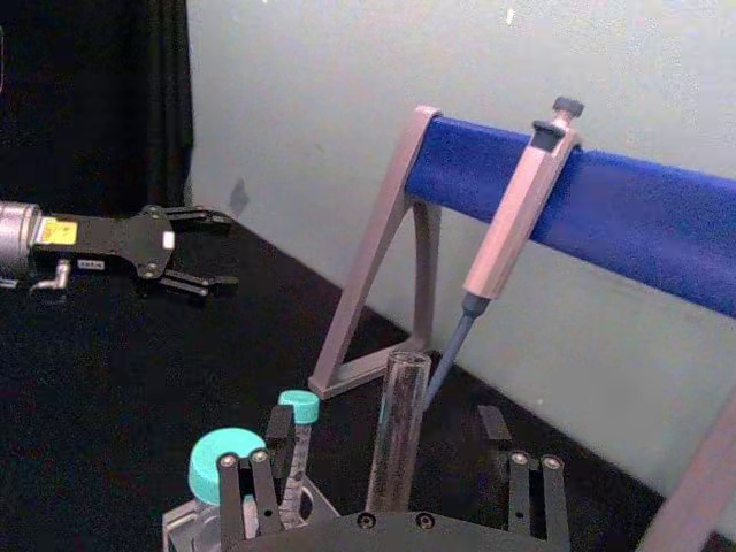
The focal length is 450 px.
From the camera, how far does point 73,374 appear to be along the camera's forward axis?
0.423 metres

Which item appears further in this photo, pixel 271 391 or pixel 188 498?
pixel 271 391

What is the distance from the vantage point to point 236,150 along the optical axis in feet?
2.762

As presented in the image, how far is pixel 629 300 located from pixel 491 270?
17.5 cm

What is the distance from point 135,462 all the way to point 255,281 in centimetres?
34.4

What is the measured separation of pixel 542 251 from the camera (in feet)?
1.449

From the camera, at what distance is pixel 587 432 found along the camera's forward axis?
1.437 ft

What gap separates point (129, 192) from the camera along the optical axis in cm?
100.8

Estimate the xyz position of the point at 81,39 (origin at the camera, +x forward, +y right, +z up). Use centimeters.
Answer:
(83.9, -53.1, 44.3)

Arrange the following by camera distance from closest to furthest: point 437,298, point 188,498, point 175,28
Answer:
point 188,498, point 437,298, point 175,28

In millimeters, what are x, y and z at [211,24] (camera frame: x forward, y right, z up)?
(823, -283, 462)

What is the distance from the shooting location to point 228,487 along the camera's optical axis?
0.127 meters

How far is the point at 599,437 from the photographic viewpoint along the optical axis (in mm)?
429

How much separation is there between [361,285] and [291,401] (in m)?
0.192

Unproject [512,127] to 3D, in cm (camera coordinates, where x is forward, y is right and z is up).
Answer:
(44.4, 14.5, 14.7)

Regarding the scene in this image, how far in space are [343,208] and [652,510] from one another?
0.486m

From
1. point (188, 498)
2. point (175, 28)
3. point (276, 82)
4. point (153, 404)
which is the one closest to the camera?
point (188, 498)

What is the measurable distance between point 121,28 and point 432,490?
98.4 centimetres

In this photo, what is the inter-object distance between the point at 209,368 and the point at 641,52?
47.5 centimetres

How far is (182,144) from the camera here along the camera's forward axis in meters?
0.963

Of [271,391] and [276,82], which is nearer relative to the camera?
[271,391]

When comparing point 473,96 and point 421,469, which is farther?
point 473,96

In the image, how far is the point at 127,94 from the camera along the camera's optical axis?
92.4cm
